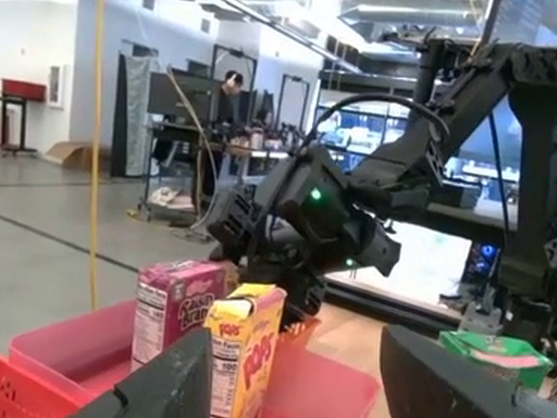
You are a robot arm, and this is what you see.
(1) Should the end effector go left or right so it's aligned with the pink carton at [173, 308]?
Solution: left
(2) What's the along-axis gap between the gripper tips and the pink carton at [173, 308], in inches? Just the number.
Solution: 10.4
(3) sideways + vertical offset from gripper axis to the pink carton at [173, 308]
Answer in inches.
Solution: left by 2.9 and down by 4.7
